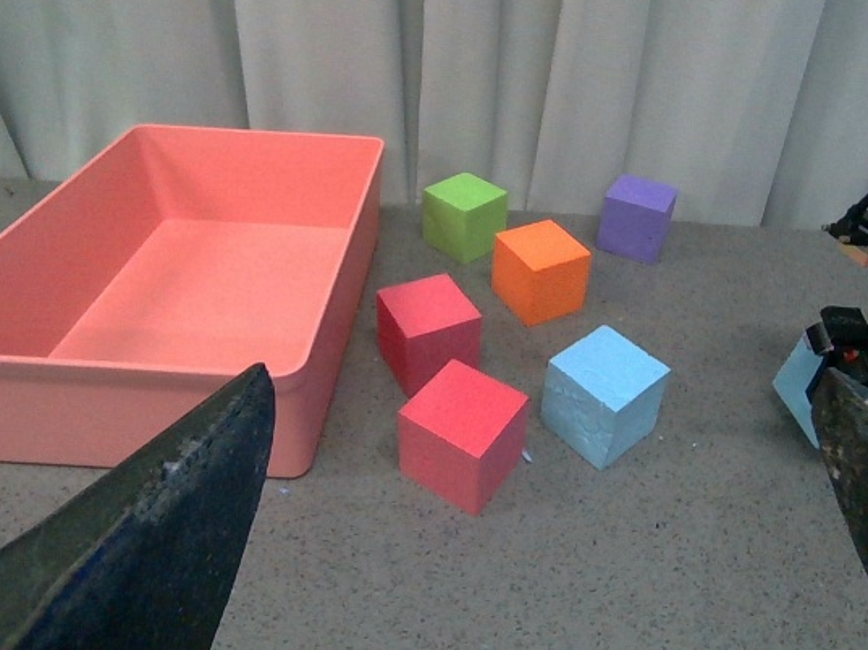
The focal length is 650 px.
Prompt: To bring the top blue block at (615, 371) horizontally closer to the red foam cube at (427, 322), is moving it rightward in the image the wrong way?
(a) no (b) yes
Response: b

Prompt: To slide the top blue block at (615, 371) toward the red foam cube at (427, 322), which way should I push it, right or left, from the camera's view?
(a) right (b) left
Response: b

